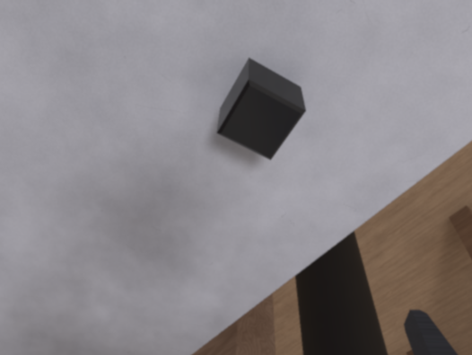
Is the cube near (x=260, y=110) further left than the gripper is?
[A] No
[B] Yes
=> [A]
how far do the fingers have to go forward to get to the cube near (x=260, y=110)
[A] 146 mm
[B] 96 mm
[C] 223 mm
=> [B]
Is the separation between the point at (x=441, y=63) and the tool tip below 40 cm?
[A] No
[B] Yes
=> [B]
